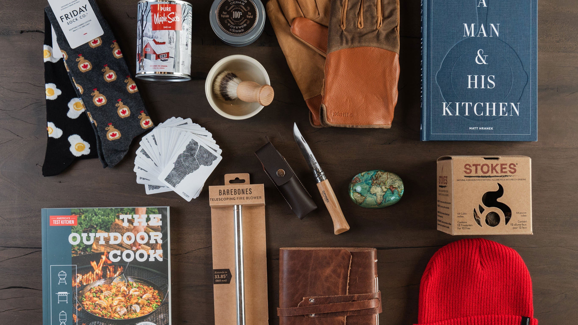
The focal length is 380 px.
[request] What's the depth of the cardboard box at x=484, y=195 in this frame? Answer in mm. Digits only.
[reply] 568
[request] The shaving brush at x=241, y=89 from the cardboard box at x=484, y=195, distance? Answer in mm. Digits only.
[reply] 401
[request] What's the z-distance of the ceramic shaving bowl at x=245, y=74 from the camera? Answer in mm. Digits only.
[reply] 606
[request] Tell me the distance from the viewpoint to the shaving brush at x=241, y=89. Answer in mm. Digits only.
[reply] 571
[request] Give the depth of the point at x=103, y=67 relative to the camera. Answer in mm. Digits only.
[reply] 620
